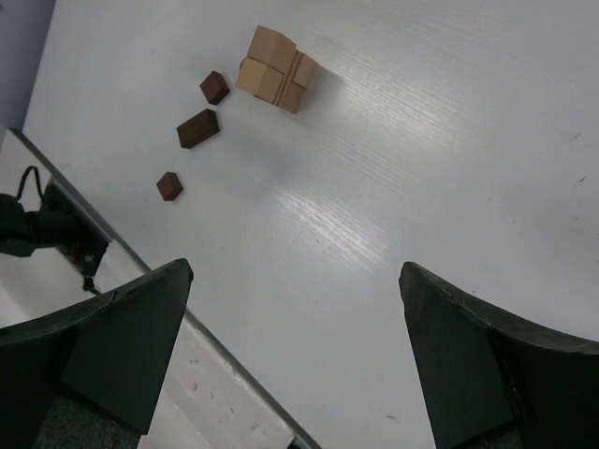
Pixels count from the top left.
**Question:** If the photo were cut along a vertical line running between the tan block at (271, 49) and the small dark reddish-brown wood block at (169, 184), which piece would hold the tan block at (271, 49), the right or left one?
A. right
B. left
**Answer:** A.

**Question:** To make the small dark reddish-brown wood block at (169, 184) bump the tan block at (271, 49) by a sideways shove, should the shove go leftward or rightward, as the camera sees it?
A. leftward
B. rightward
**Answer:** B.

